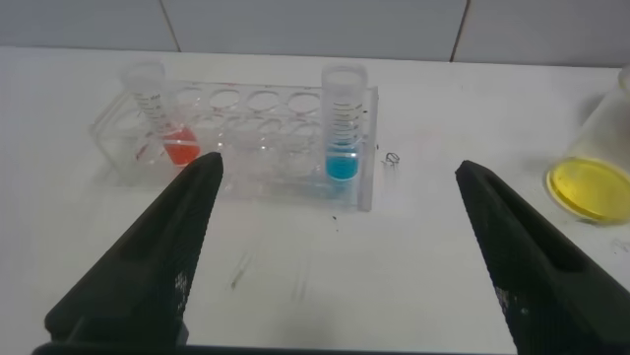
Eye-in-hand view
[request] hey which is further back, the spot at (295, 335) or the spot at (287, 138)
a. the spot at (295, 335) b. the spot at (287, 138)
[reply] b.
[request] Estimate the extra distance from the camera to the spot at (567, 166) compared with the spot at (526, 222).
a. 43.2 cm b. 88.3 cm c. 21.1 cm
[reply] c.
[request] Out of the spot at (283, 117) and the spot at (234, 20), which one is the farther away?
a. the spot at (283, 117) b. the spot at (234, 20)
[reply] b.
